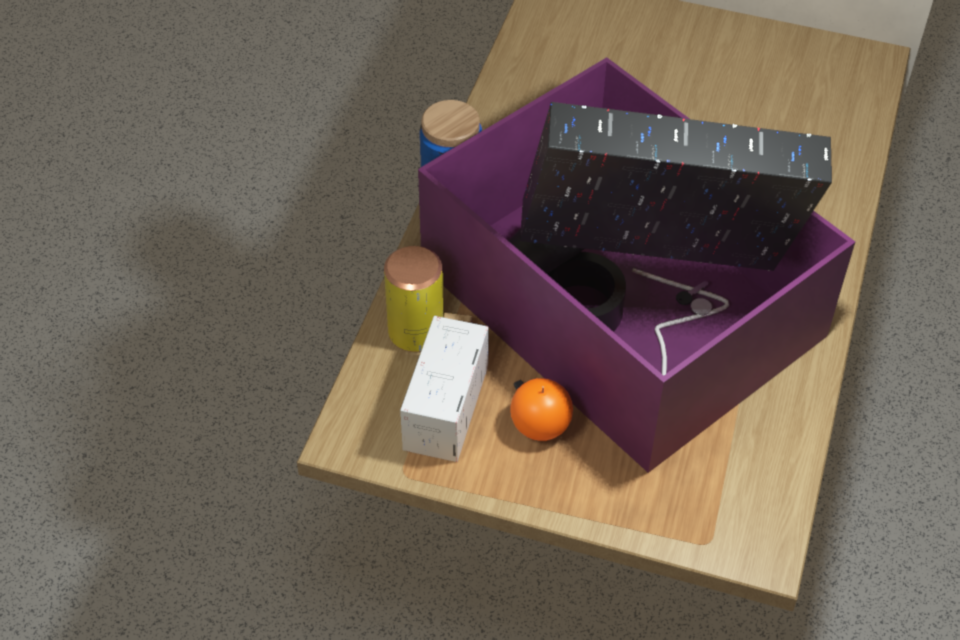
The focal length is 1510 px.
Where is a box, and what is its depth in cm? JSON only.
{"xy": [672, 186], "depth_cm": 155.7}
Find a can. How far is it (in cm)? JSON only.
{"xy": [412, 295], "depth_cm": 170.2}
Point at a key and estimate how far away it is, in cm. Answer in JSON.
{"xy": [688, 295], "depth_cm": 183.1}
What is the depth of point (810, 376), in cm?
176.9
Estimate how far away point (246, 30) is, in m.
3.08
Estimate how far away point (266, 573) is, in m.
2.29
